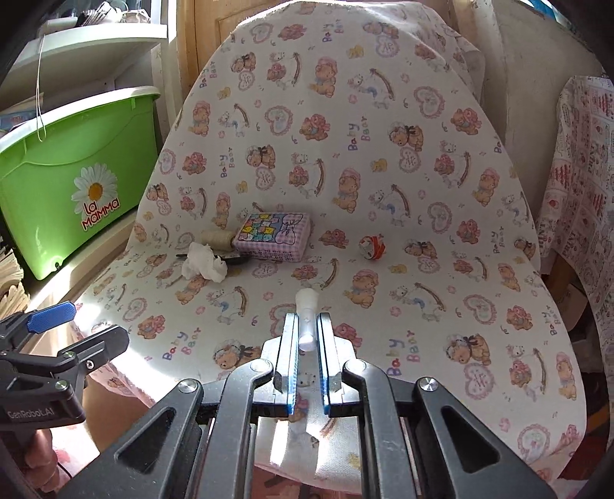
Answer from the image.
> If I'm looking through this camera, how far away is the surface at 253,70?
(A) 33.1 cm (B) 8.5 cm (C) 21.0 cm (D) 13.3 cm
C
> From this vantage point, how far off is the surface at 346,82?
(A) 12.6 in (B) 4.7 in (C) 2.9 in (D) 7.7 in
D
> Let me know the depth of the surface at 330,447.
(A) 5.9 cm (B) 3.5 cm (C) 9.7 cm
C
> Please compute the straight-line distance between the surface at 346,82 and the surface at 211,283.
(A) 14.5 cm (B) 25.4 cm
B
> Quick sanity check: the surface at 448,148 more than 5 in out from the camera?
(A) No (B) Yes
B
